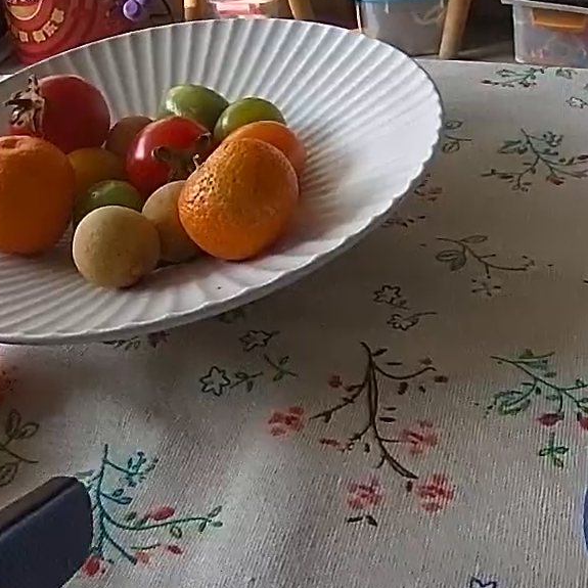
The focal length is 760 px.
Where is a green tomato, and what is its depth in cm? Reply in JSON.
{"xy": [250, 110], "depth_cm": 27.3}
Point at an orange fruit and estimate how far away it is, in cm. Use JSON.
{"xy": [238, 204], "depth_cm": 21.0}
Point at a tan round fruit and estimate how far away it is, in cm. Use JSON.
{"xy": [114, 244], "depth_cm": 21.9}
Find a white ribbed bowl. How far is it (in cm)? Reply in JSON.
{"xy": [363, 106], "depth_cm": 27.8}
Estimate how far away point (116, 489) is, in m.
0.19
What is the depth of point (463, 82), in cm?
34.8
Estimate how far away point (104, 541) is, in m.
0.18
